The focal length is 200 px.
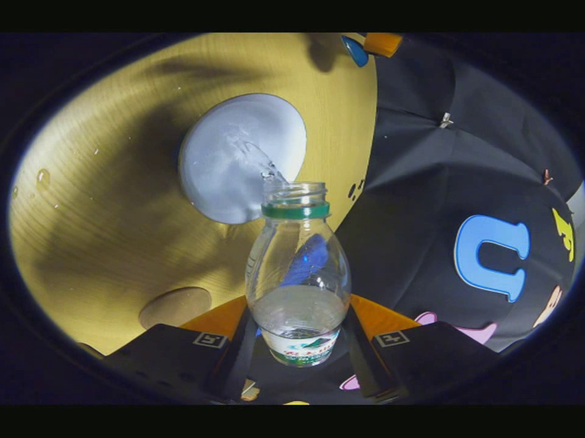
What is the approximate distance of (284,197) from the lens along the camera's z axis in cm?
9.5

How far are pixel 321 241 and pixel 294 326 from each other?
5.7 centimetres

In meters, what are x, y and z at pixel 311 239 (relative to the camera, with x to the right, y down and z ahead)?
(0.009, 0.012, 0.098)

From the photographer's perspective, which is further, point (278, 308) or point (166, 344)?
point (278, 308)

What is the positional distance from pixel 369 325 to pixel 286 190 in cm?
9.2

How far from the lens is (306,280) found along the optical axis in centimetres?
9.6

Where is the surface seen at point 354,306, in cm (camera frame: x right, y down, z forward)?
(4.1, 6.3, 11.4)

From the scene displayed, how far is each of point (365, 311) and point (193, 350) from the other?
10.0 cm

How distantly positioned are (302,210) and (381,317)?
0.08 metres

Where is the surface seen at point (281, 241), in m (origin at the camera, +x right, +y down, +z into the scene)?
(-0.005, 0.012, 0.098)

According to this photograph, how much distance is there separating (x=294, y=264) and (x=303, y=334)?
1.92 inches

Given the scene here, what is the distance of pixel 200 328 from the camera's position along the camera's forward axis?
0.276ft

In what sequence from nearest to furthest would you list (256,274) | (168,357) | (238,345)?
(168,357), (238,345), (256,274)

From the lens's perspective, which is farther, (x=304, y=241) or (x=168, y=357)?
(x=304, y=241)

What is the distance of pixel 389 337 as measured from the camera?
0.228 feet

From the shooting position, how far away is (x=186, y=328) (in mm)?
81

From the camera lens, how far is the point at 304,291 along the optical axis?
96 mm

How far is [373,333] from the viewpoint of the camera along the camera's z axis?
80 mm

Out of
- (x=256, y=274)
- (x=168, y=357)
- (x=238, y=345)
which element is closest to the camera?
(x=168, y=357)

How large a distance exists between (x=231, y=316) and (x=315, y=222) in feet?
0.26

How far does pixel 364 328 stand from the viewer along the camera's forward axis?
0.283ft

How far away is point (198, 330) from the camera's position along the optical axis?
3.23 inches
